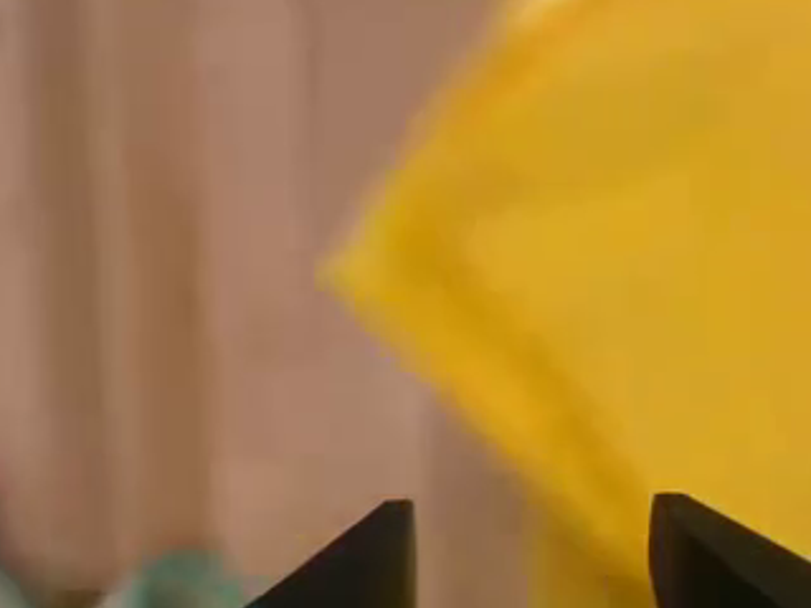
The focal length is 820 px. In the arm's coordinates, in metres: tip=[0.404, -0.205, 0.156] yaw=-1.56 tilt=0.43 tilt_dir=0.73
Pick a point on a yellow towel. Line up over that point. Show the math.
Yellow towel: pixel (797, 254)
Where the gripper would land: (612, 454)
Error right in the image ≈ 0.044 m
Error up in the image ≈ 0.048 m
Image right, in the arm's axes = (cos(yaw), sin(yaw)) = (cos(-1.56), sin(-1.56)) = (0.011, -1.000)
Image up, in the arm's axes = (-sin(yaw), cos(yaw)) = (1.000, 0.011)
Move = error right × image right + error up × image up = 0.044 × (0.011, -1.000) + 0.048 × (1.000, 0.011) = (0.048, -0.043) m
Target = tip + move = (0.404, -0.205) + (0.048, -0.043) = (0.452, -0.248) m
Distance to move = √(0.048² + (-0.043)²) = 0.064 m
Lined up to begin with (within 0.02 m)? 0.064 ≥ 0.02, so no
